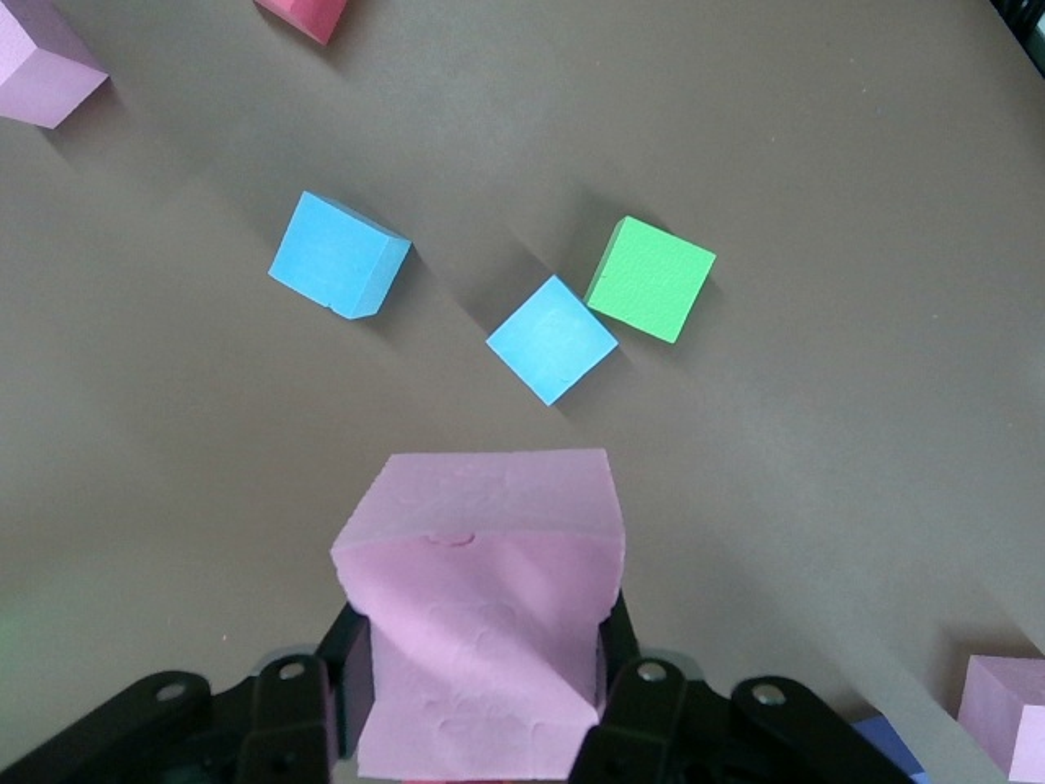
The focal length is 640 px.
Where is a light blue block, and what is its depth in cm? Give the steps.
Location: (549, 342)
Edges: (518, 373), (586, 308)
Size in pixels = √((586 - 518)² + (373 - 308)²) = 94 px
True size ≈ 6.0 cm
Depth = focal length × true size / size in pixels = 640 × 6.0 / 94 = 40.9 cm
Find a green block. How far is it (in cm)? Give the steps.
Location: (650, 273)
Edges: (603, 259), (694, 299)
Size in pixels = √((694 - 603)² + (299 - 259)²) = 99 px
True size ≈ 6.1 cm
Depth = focal length × true size / size in pixels = 640 × 6.1 / 99 = 39.4 cm
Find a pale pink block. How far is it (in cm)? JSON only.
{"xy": [1003, 701], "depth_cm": 46.0}
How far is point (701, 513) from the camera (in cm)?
48.4
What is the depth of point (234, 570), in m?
0.517
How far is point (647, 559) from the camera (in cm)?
49.4
